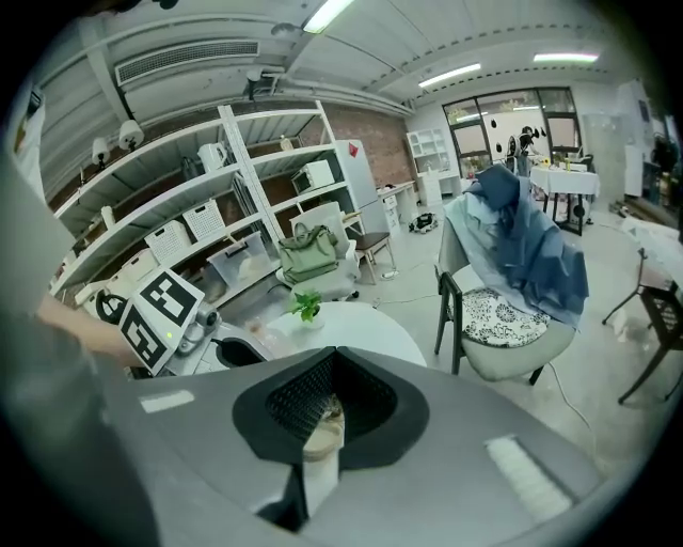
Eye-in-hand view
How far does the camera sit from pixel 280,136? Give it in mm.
1568mm

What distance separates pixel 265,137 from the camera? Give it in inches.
56.2in

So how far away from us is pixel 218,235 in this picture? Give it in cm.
97.4cm

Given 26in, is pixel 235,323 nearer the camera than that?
nope

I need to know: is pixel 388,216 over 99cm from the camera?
yep

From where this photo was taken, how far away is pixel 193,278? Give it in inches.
35.8in

